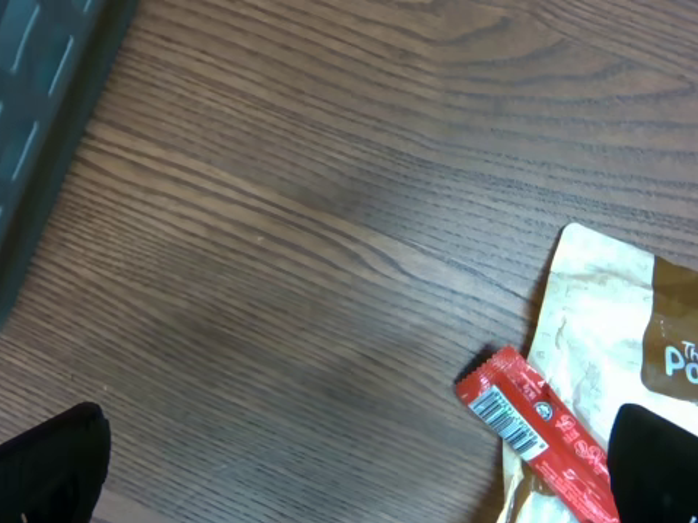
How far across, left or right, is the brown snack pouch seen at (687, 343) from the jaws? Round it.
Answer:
14 cm right.
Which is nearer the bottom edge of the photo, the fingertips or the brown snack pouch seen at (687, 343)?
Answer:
The fingertips.
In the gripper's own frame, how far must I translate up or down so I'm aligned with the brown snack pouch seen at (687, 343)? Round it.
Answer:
5 cm down.
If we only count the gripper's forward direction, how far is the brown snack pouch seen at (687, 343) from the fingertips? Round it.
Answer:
Roughly 9 cm.
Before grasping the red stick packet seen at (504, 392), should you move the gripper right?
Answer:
Yes.
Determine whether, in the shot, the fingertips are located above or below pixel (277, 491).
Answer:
Above.
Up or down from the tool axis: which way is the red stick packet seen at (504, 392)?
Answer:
Down.
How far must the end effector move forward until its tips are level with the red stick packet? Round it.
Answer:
Roughly 9 cm.
